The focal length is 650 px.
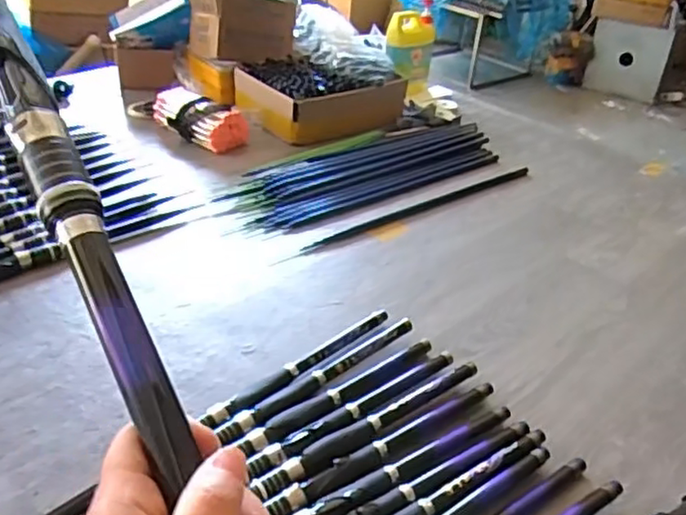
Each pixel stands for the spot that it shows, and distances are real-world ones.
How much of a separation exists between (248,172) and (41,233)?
0.436 meters

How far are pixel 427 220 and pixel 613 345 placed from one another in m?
0.402

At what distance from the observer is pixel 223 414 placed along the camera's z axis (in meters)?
0.765

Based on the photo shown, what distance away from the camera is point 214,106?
1453mm

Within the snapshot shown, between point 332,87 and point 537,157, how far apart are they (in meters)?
0.500

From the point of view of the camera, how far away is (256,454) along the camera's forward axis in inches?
28.16

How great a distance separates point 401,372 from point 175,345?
1.051 ft

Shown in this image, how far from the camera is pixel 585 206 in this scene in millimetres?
1313

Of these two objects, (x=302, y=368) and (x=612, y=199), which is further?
(x=612, y=199)

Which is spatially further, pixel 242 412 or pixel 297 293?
pixel 297 293

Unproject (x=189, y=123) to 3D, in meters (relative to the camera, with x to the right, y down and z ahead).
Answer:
(-0.332, -0.290, 1.415)

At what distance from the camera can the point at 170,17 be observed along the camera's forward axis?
1.640 m

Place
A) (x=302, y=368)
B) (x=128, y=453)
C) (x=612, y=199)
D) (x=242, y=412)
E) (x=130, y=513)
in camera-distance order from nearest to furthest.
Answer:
(x=130, y=513), (x=128, y=453), (x=242, y=412), (x=302, y=368), (x=612, y=199)

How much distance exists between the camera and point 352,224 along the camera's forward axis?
1.199 m

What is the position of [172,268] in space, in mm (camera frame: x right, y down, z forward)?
(-278, 18, 1063)

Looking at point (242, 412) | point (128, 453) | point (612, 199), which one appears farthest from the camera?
point (612, 199)

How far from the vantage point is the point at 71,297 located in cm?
96.9

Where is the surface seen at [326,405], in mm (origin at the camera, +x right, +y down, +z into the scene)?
(-21, 181, 801)

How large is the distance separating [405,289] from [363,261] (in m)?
0.096

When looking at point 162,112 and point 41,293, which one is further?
point 162,112

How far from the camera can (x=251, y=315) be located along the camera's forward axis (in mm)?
965

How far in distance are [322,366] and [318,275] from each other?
0.799 feet

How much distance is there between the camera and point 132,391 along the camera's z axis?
26.5 cm
